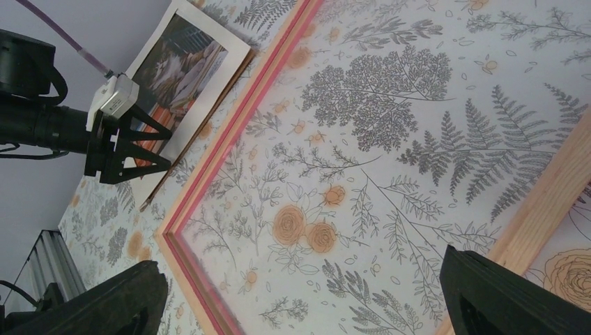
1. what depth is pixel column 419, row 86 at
26.0 centimeters
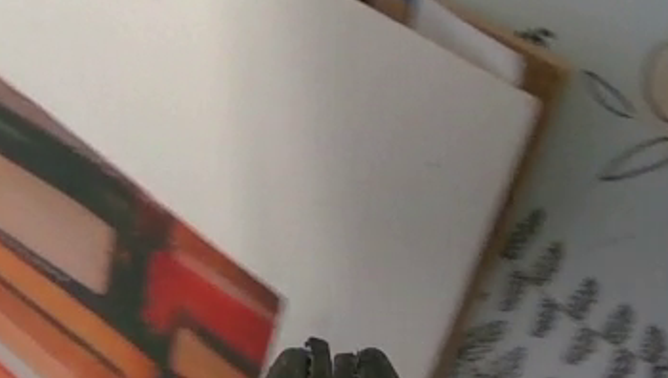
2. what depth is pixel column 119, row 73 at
13.8 centimeters
